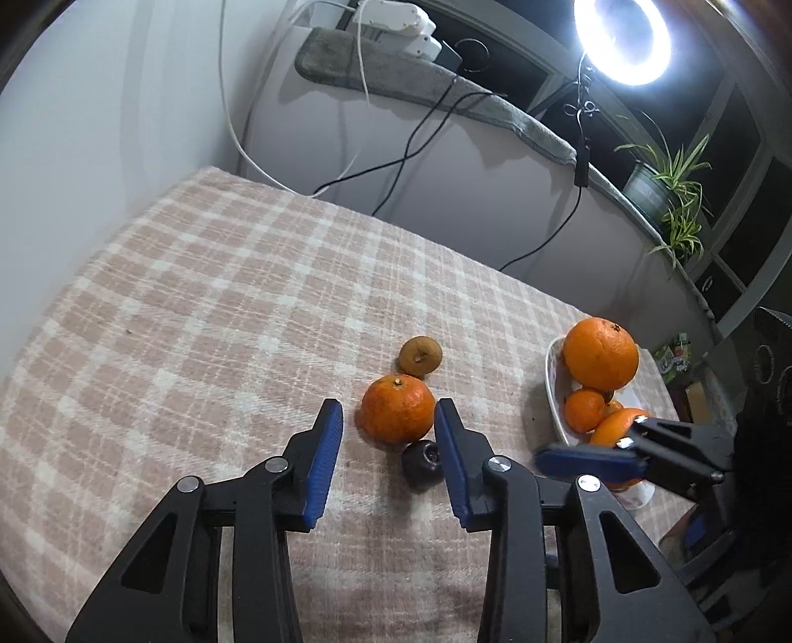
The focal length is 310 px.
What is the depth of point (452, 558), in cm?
12.3
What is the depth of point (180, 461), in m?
0.105
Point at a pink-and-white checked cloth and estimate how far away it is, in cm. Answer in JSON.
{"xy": [202, 340], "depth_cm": 15.0}
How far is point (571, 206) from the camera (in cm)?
42.9
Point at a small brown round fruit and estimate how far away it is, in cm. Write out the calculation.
Location: (421, 353)
Edges: (399, 366), (439, 346)
Size in pixels = sqrt((439 - 399)^2 + (366 - 346)^2) = 45 px
True size: about 2.9 cm
Distance from the camera = focal length * true size / size in pixels = 310 * 2.9 / 45 = 20.0 cm
